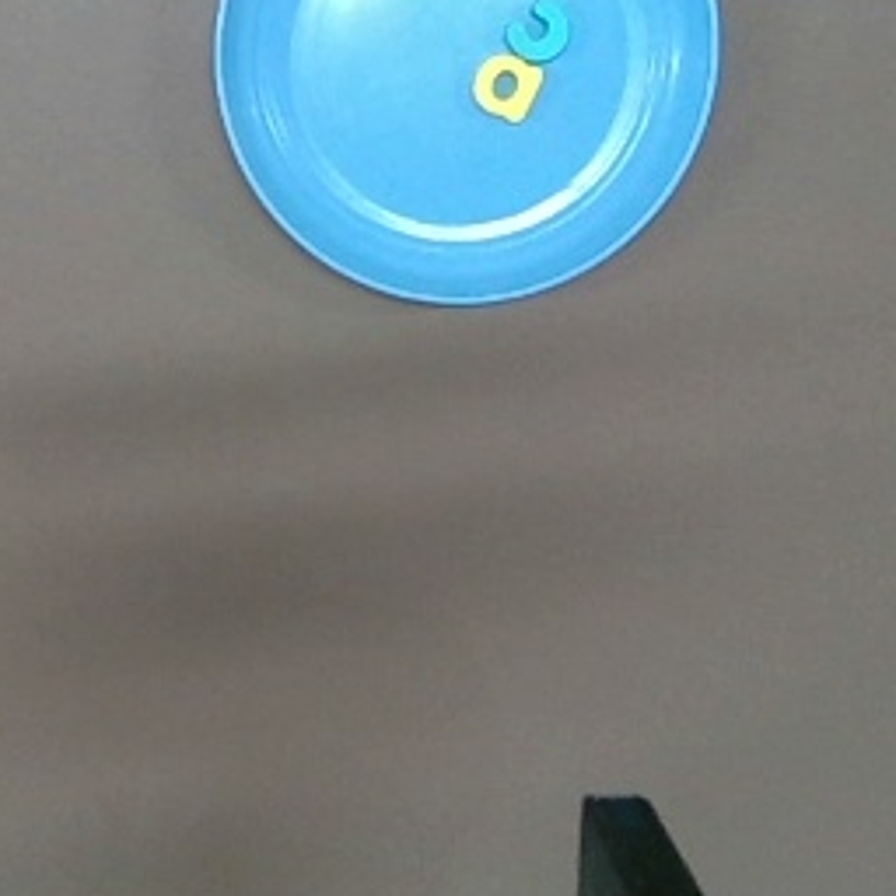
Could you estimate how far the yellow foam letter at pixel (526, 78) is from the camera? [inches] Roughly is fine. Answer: ~22 inches
